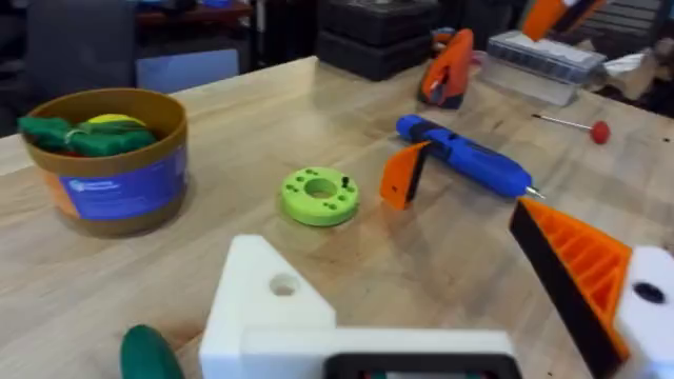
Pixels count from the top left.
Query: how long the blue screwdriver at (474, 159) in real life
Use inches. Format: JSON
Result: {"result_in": 8.7}
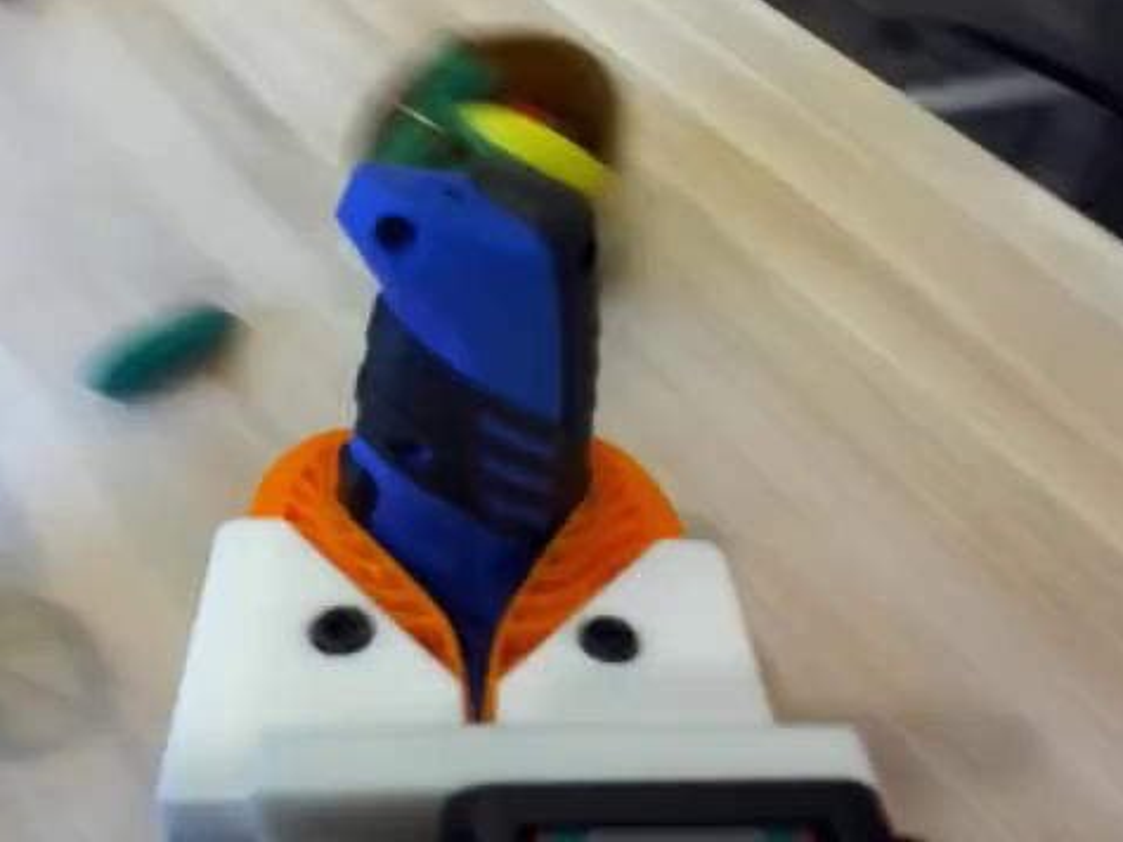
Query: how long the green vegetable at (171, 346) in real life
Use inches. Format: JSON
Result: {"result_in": 3.6}
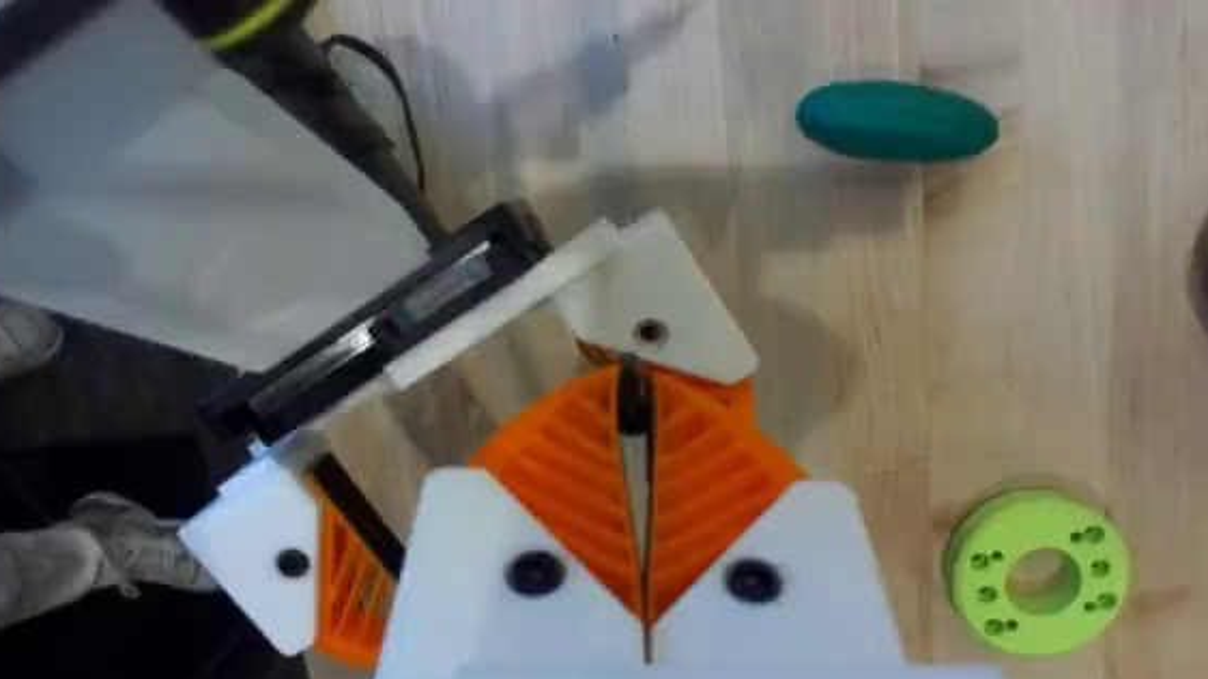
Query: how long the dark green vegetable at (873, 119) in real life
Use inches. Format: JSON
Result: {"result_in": 3.4}
